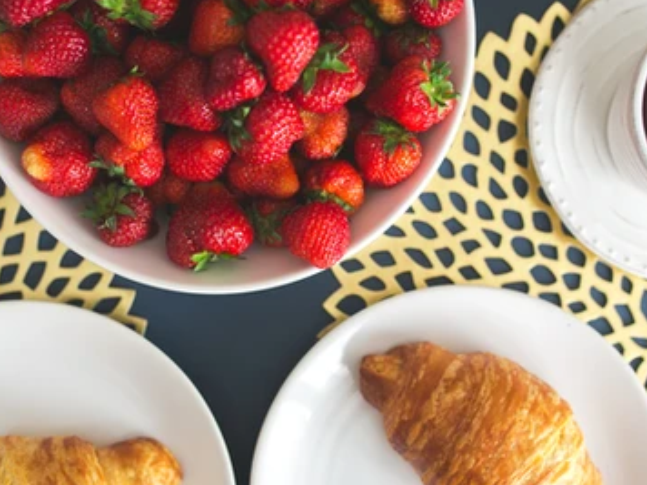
<question>Set the gripper width for the strawberry at (x=415, y=93): how wide is it?
(a) 33 mm
(b) 55 mm</question>
<answer>a</answer>
<question>depth of the golden brown croissant at (x=487, y=442)
(a) 301 mm
(b) 631 mm</question>
<answer>b</answer>
<question>Give the 3D distance separating the plate rim at (x=398, y=300) and the strawberry at (x=415, y=93).
(a) 126 mm
(b) 88 mm
(c) 182 mm
(d) 261 mm</question>
<answer>a</answer>
<question>The strawberry at (x=415, y=93) or the plate rim at (x=398, y=300), which one's closer?
(a) the plate rim
(b) the strawberry</question>
<answer>b</answer>
